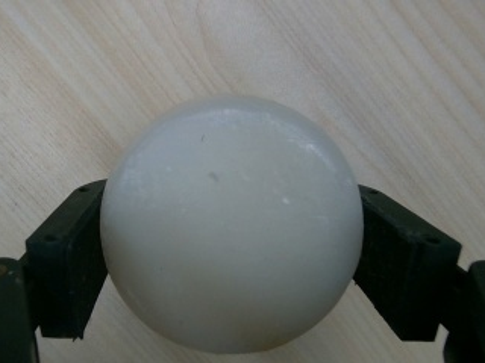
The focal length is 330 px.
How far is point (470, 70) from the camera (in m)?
0.13
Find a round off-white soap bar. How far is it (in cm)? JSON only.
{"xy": [232, 214], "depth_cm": 7.2}
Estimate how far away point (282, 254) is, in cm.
7.3
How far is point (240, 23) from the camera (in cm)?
12.9
